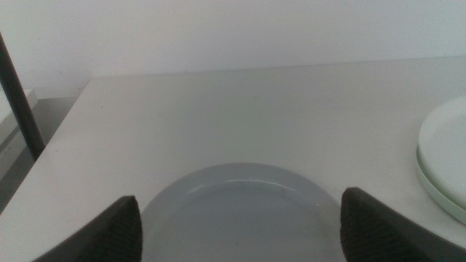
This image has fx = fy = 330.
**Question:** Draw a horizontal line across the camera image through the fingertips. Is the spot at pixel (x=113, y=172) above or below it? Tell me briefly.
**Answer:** In the camera image, the spot at pixel (x=113, y=172) is above the fingertips.

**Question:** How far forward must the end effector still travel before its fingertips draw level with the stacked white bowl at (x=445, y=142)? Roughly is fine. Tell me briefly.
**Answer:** Approximately 0.26 meters.

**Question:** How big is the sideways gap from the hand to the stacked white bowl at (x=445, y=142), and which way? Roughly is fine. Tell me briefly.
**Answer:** It comes to 0.25 meters to the right.

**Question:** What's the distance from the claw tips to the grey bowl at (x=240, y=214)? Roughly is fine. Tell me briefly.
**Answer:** Estimated at 0.20 meters.

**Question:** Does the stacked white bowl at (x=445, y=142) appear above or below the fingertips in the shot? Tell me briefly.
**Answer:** The stacked white bowl at (x=445, y=142) appears above the fingertips in the shot.

